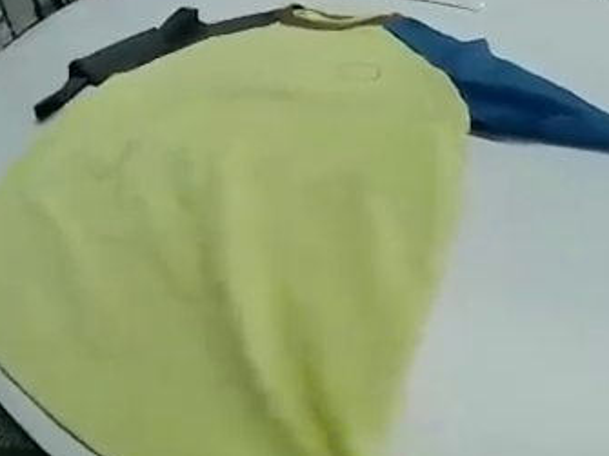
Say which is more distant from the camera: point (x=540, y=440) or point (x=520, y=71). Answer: Point (x=520, y=71).
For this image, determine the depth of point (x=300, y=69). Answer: Around 10.5in.
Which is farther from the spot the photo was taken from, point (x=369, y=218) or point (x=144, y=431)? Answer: Point (x=369, y=218).
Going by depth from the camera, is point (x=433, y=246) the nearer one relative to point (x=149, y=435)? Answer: No.
